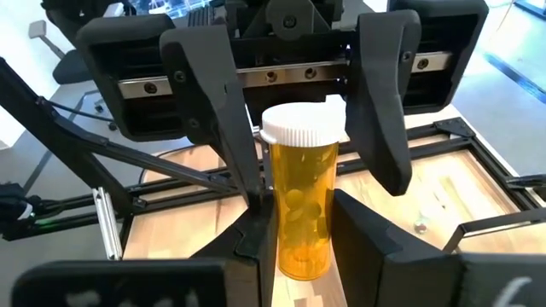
[INFO] point [485, 68] camera range: 2.03 metres.
[INFO] point [401, 263] camera range: 0.05 metres.
[INFO] point [340, 168] camera range: 0.57 metres.
[INFO] point [63, 63] camera range: 2.00 metres.
[INFO] point [67, 104] camera range: 2.66 metres.
